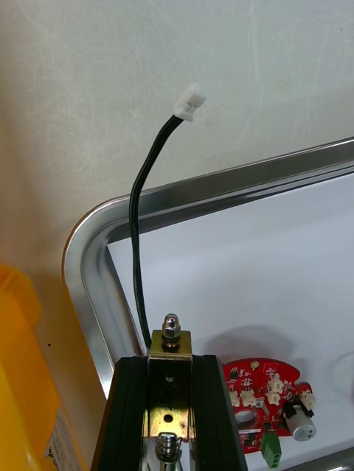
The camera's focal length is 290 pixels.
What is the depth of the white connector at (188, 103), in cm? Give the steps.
Physical span: about 2.0 cm
Edges: (180, 117), (199, 87)
Span in the image = sqrt((199 - 180)^2 + (117 - 87)^2) = 36 px
Distance = focal length * physical span / span in the image = 290 * 2.0 / 36 = 16.1 cm
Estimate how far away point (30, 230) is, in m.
0.172
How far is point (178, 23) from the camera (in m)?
0.159
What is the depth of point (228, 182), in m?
0.147
